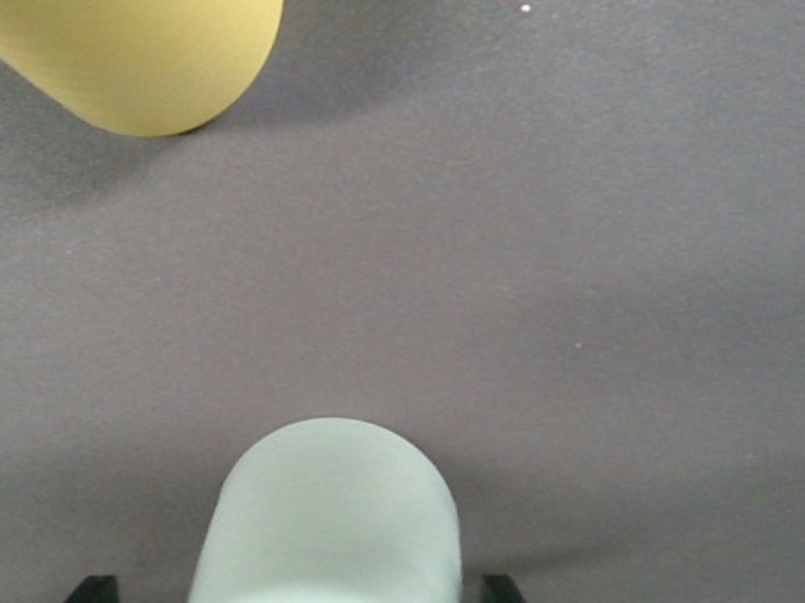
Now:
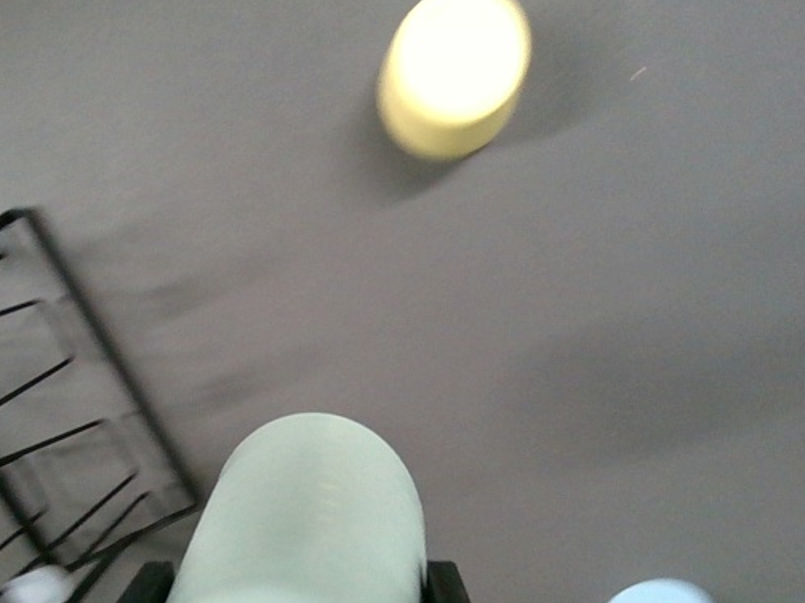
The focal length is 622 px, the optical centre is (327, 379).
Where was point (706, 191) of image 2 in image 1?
[652, 276]
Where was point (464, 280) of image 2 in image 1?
[173, 390]
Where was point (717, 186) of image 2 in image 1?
[674, 270]
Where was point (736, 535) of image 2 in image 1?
out of view
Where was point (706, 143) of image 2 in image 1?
[659, 181]
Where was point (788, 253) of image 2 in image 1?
[794, 417]
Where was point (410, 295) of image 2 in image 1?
[66, 405]
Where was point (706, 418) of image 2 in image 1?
out of view
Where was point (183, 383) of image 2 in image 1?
out of view
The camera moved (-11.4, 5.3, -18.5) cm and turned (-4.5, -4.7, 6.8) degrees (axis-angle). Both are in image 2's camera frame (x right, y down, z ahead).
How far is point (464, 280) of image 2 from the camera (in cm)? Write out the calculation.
In image 1: (173, 390)
Lens distortion: small
With the camera's turn undone = (173, 390) rotated by (4.5, 4.7, -6.8) degrees = (225, 356)
Disparity in x = 225 - 464 = -239 px
Pixels from centre = 225 - 327 = -102 px
Depth = (focal length * move right - pixels from centre * move ahead) / disparity = (622 * (-11.4) - (-102) * (-18.5)) / (-239) = (-7090.8 - 1887) / (-239) = -8977.8 / (-239) = 37.6 cm
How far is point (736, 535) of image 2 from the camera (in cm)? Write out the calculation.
In image 1: out of view, so can't triangulate
Estimated depth ≈ 40.6 cm
